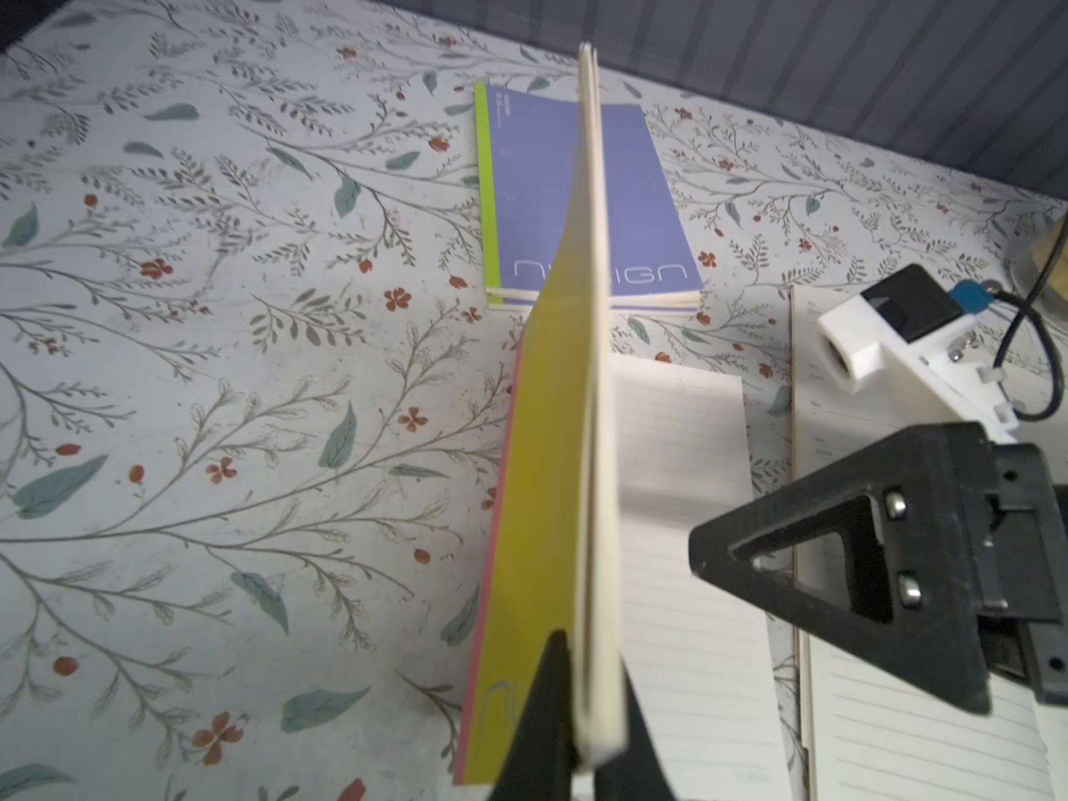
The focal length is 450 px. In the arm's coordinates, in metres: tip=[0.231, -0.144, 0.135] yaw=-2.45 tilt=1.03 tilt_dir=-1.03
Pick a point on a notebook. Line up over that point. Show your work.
Notebook: pixel (890, 743)
Where the gripper would land: (514, 674)
Offset right in the picture ≈ 0.185 m
Offset up in the picture ≈ -0.027 m
Picture right, in the arm's axes = (cos(yaw), sin(yaw)) = (cos(-2.45), sin(-2.45)) = (-0.770, -0.638)
Picture up, in the arm's axes = (-sin(yaw), cos(yaw)) = (0.638, -0.770)
Move = offset right * picture right + offset up * picture up = 0.185 * (-0.770, -0.638) + (-0.027) * (0.638, -0.770) = (-0.160, -0.097) m
New position = tip + move = (0.231, -0.144) + (-0.160, -0.097) = (0.071, -0.241) m
Distance to move = sqrt((-0.160)^2 + (-0.097)^2) = 0.187 m
Lined up before moving (within 0.02 m)? 0.187 >= 0.02, so no
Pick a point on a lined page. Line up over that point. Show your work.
Lined page: pixel (695, 635)
Where the gripper would land: (514, 674)
Offset right in the picture ≈ 0.089 m
Offset up in the picture ≈ 0.016 m
Picture right, in the arm's axes = (cos(yaw), sin(yaw)) = (cos(-2.45), sin(-2.45)) = (-0.770, -0.638)
Picture up, in the arm's axes = (-sin(yaw), cos(yaw)) = (0.638, -0.770)
Move = offset right * picture right + offset up * picture up = 0.089 * (-0.770, -0.638) + 0.016 * (0.638, -0.770) = (-0.058, -0.069) m
New position = tip + move = (0.231, -0.144) + (-0.058, -0.069) = (0.173, -0.213) m
Distance to move = sqrt((-0.058)^2 + (-0.069)^2) = 0.090 m
Lined up before moving (within 0.02 m)? 0.090 >= 0.02, so no
